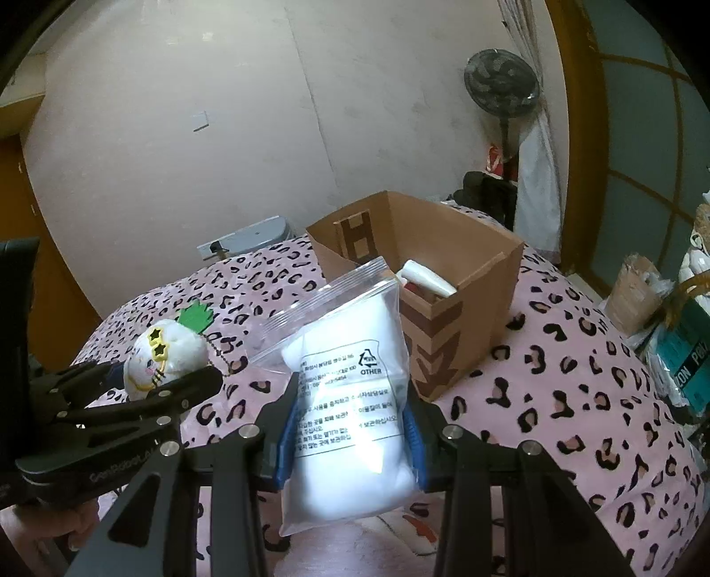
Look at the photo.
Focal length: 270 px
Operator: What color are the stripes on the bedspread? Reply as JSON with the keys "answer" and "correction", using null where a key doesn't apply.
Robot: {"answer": null, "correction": "The bedspread has no stripes; it has a leopard-spot print."}
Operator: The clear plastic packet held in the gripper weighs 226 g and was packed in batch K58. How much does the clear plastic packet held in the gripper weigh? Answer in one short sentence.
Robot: The packet weighs 226 g.
Operator: What's the 3D distance the surface at <404, 411> to the surface at <379, 338>? Reply in plain English.
Robot: Around 0.030m.
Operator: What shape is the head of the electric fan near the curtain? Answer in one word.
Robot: Round
Operator: How far is the surface at <175, 180> to the open brown cardboard box at <479, 305>? Reply in plain English.
Robot: Best guess: 1.467m.
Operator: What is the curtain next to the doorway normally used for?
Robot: It is normally used to block light or give privacy.
